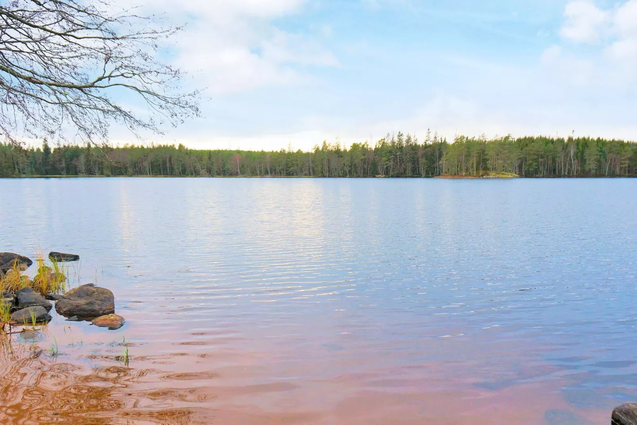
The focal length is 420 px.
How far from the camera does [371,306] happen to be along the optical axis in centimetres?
1159

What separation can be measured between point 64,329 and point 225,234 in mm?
16207

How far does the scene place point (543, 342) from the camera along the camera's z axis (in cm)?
898

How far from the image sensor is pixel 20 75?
11117mm

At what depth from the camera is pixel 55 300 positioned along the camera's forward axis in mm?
12508

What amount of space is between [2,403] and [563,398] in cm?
839

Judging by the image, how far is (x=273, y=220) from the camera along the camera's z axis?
110 ft

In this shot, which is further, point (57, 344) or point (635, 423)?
point (57, 344)

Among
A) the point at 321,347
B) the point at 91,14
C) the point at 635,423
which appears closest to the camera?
the point at 635,423

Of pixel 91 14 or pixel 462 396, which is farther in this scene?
pixel 91 14

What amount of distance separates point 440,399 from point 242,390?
10.2 feet

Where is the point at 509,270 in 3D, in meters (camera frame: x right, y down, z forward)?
(7.33, 2.22, 16.23)

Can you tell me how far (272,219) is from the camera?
34.0 metres

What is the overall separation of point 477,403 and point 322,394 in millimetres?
2386

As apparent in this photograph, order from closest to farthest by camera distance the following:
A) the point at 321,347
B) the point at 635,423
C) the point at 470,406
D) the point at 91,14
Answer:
the point at 635,423
the point at 470,406
the point at 321,347
the point at 91,14

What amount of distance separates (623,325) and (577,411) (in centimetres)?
507

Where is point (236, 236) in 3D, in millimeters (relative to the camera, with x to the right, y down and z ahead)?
(-4888, 1425, 25062)

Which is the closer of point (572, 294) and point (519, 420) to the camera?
point (519, 420)

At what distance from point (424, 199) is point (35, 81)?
171 ft

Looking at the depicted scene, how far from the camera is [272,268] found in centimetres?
1652

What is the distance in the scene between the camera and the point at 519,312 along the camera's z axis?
1111 centimetres

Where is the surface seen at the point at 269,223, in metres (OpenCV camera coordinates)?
(-3.67, 0.79, 31.91)

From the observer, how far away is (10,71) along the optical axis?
11.1 metres
